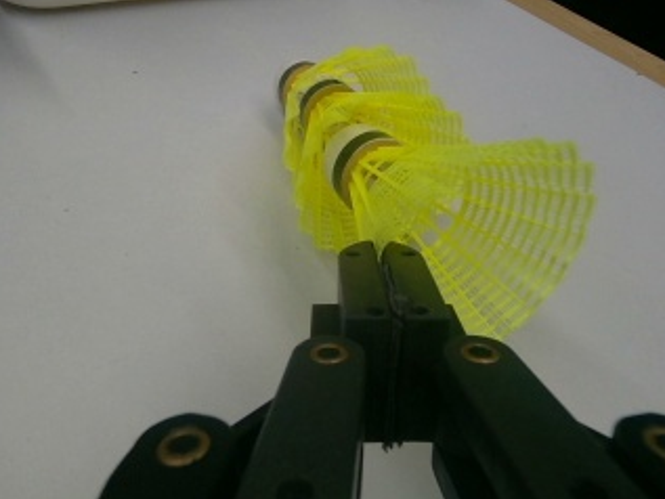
Q1. Verify: the spot at pixel (152, 61) has smaller depth from the camera than the spot at pixel (80, 376).
A1. No.

Q2. Distance of the spot at pixel (252, 42) from the lens (cm)? Tell me briefly.
A2. The depth is 27 cm.

Q3. Find the depth of the spot at pixel (22, 105). Give it in cm. Tell me briefly.
A3. Somewhere near 21 cm.

Q4. Figure out whether the spot at pixel (160, 189) or the spot at pixel (189, 340) is nearer the camera. Tell me briefly.
A4. The nearer one is the spot at pixel (189, 340).

Q5. What's the camera depth reading for the spot at pixel (38, 223) (cm)? Tell me briefly.
A5. 17 cm from the camera.

